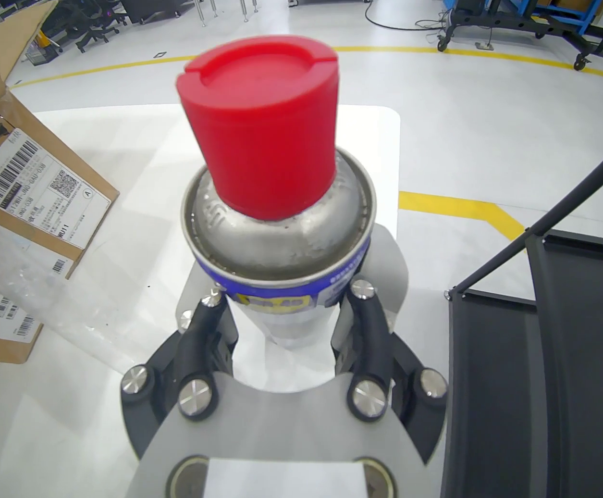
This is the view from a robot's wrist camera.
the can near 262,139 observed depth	4.5 centimetres
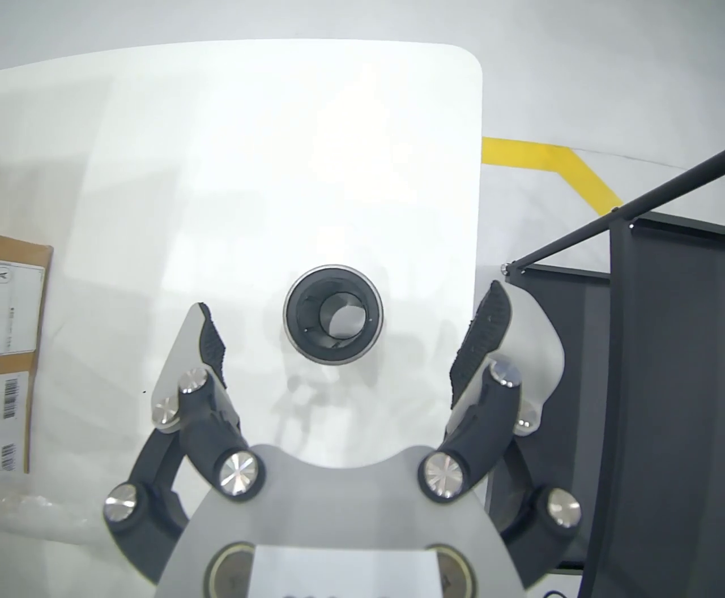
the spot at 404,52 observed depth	22.1 centimetres
